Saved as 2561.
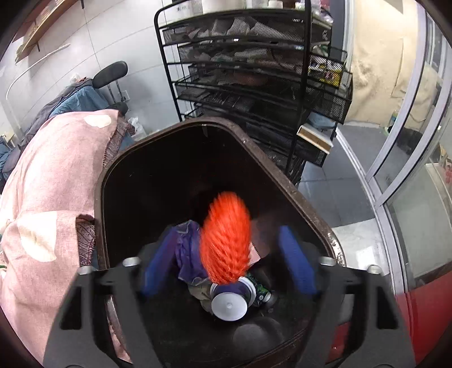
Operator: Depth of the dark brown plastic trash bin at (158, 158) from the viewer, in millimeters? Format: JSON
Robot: {"result_mm": 257}
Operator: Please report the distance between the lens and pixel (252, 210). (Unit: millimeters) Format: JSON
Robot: {"result_mm": 270}
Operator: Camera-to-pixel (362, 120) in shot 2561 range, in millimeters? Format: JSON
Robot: {"result_mm": 1161}
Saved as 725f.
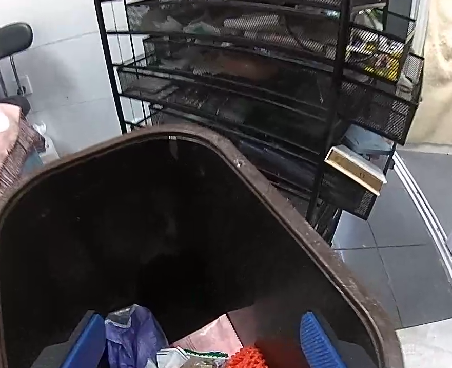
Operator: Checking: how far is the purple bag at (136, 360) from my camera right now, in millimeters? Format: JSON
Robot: {"result_mm": 335}
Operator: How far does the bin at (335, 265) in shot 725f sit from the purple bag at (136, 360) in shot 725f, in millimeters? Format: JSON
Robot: {"result_mm": 294}
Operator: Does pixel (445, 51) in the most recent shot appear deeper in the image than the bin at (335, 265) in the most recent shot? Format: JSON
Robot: {"result": true}
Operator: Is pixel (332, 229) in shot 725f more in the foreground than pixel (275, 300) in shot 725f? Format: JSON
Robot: {"result": false}
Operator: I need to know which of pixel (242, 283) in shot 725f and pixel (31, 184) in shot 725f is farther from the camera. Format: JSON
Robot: {"result": "pixel (242, 283) in shot 725f"}
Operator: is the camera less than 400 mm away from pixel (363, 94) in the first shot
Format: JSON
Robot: {"result": false}
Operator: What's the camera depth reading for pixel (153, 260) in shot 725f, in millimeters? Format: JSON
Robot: {"result_mm": 363}
